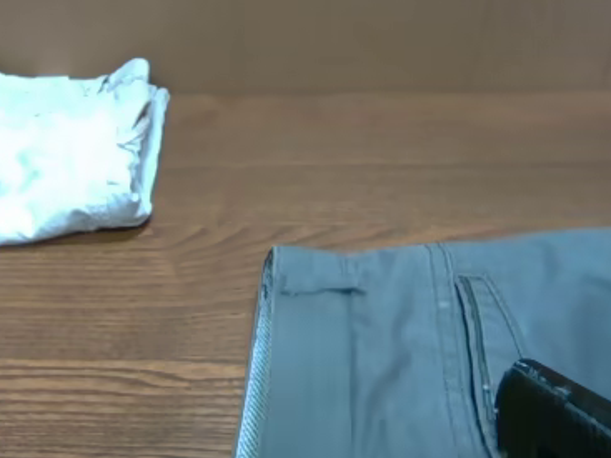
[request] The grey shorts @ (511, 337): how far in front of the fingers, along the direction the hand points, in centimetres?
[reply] 15.4
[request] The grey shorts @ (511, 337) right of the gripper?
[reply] Yes
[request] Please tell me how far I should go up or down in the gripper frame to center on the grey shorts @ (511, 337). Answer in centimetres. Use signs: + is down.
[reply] 12.8
